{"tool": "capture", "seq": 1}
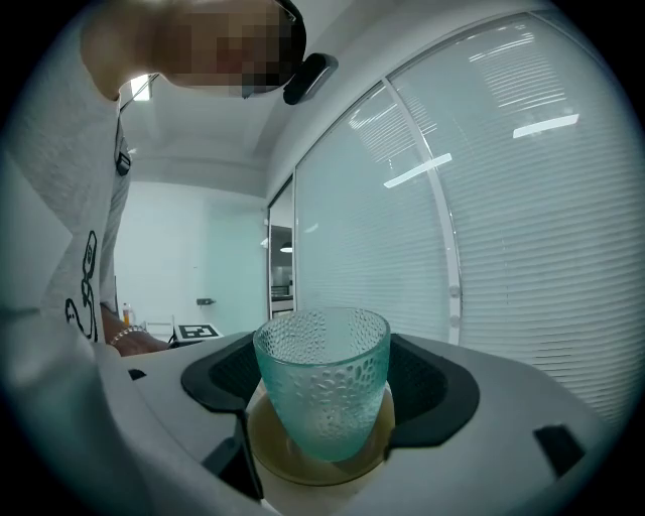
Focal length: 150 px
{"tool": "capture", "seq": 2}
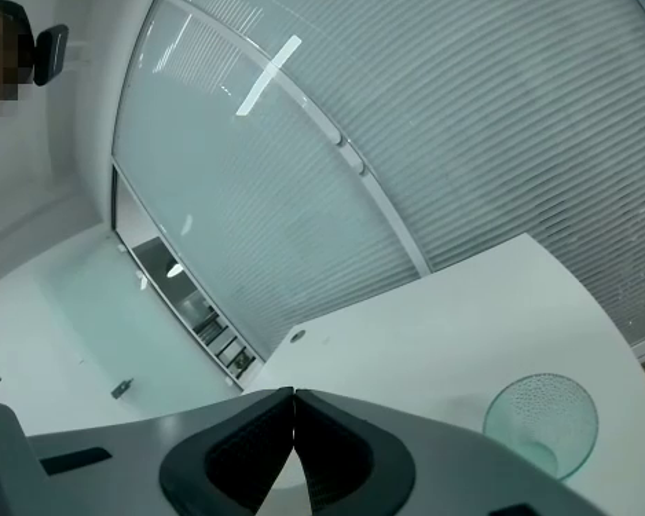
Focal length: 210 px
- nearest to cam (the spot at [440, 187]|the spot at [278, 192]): The spot at [440, 187].
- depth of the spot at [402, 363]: 0.32 m.
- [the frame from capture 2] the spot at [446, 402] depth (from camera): 0.21 m.
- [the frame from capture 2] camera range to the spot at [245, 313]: 1.05 m.
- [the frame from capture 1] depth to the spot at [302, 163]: 1.29 m.
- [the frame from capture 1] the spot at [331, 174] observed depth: 0.94 m.
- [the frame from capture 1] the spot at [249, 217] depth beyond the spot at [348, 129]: 1.13 m.
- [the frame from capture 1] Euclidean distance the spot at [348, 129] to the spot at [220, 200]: 1.82 m.
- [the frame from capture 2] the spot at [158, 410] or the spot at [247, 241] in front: The spot at [247, 241].
